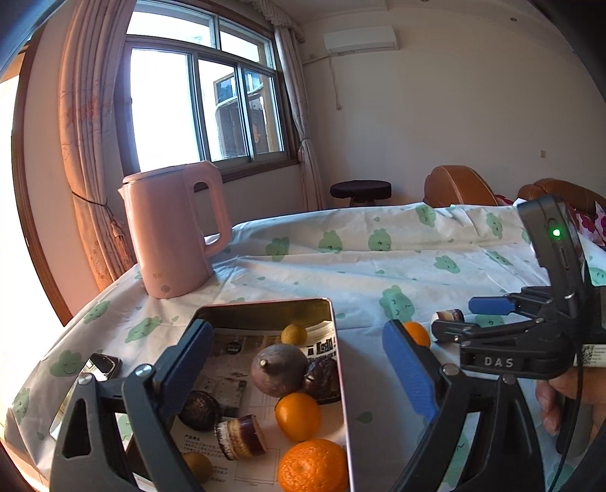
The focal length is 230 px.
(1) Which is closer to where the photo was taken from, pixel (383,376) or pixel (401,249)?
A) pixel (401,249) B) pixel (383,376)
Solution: B)
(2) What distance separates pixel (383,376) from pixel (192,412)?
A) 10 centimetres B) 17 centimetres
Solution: B)
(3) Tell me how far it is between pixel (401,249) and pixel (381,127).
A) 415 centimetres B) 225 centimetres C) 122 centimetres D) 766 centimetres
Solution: B)
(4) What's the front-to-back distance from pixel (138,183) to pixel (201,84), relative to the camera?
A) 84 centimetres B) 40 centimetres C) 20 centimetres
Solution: A)
